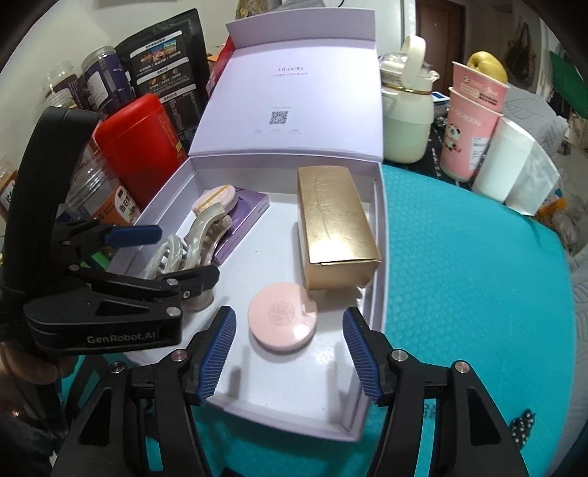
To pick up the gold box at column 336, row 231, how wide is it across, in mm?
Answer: 46 millimeters
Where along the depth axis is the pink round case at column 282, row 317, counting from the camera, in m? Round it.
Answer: 0.15 meters
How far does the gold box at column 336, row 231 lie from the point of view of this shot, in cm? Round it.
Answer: 14 centimeters
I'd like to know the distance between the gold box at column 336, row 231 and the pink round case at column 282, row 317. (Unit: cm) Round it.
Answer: 7 centimeters
